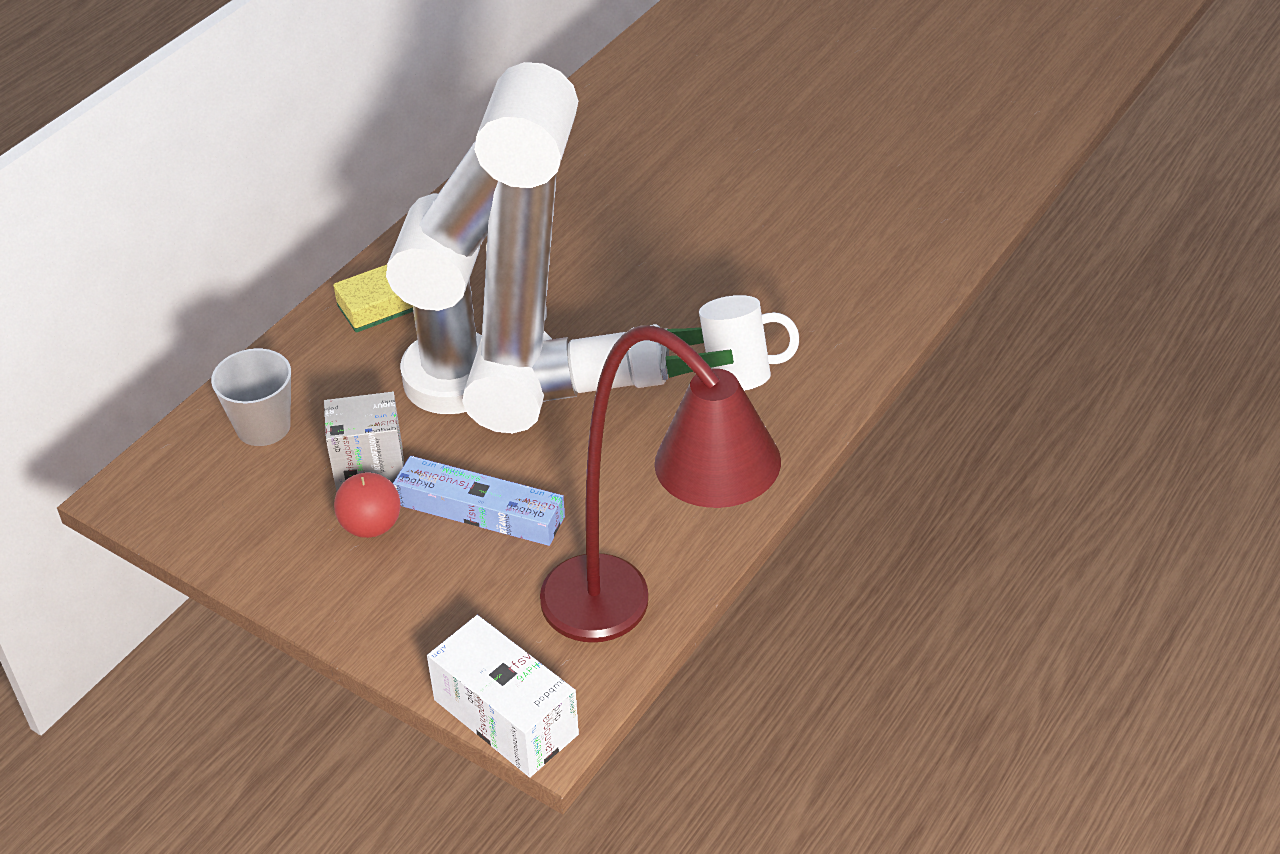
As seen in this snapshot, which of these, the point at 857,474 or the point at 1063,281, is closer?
the point at 857,474

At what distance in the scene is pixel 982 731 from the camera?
2421 millimetres

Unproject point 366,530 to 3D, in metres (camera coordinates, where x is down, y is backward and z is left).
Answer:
(0.108, -1.852, 0.285)

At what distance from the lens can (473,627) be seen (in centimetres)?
170.7

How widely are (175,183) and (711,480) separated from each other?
1.049 m

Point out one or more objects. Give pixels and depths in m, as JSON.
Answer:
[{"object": "box", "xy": [503, 695], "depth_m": 1.650}]

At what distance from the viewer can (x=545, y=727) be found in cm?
164.6

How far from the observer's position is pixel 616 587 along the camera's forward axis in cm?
181.0

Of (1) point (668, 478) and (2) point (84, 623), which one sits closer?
(1) point (668, 478)

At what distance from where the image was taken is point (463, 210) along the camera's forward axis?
1.823 metres

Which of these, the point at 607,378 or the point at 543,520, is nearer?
the point at 607,378

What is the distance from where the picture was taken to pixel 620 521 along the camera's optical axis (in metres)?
1.896

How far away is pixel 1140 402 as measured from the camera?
9.379 feet

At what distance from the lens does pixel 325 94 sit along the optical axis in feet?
7.924

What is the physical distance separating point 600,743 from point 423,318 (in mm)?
526

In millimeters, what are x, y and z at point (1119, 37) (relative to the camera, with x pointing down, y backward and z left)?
(-551, -2521, -679)

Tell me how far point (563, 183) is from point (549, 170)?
22.12 inches

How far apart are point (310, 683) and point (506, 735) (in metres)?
0.908
